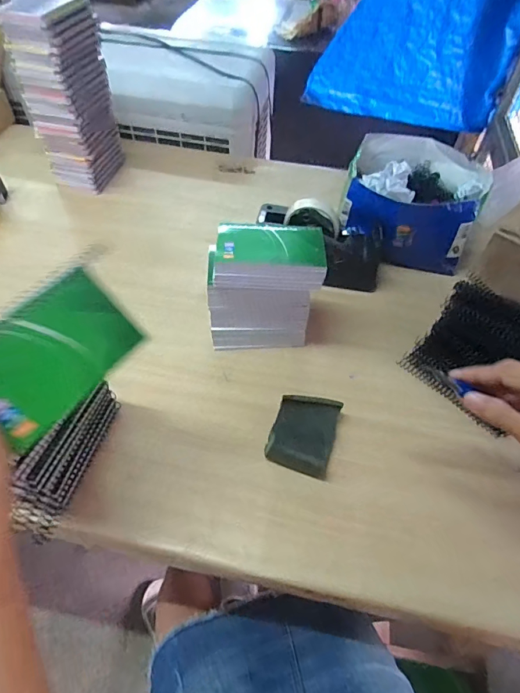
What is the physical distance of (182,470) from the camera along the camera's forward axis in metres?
0.476

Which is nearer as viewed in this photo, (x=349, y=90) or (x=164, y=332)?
(x=164, y=332)

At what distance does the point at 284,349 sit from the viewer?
61.3 cm

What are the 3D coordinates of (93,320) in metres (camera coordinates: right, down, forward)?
(-0.133, -0.021, 0.331)

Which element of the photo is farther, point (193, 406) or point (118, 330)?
point (193, 406)

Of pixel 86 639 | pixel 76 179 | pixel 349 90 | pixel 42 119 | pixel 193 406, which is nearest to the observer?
pixel 193 406

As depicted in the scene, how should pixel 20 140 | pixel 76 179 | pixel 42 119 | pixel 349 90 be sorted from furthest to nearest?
pixel 349 90 → pixel 20 140 → pixel 76 179 → pixel 42 119

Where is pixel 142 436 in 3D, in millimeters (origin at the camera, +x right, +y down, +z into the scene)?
(-142, 109, 499)

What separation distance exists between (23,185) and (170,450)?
0.704m

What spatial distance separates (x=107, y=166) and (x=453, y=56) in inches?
67.08

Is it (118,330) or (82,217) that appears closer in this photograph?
(118,330)

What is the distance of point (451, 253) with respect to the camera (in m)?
0.700

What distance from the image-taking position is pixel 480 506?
1.578 ft

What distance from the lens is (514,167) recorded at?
880 mm

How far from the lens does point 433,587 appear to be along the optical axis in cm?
41.8

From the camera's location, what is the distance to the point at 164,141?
3.306 ft

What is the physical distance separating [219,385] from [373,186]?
39.4cm

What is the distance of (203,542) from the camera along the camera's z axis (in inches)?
16.96

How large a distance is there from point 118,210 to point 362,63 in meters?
1.524

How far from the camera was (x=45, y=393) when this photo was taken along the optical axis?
0.302 m

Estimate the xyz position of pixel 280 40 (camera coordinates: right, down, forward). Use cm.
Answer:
(9.9, -152.2, 206.9)

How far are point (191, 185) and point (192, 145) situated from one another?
227mm

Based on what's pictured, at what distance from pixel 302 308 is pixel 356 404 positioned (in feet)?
0.485
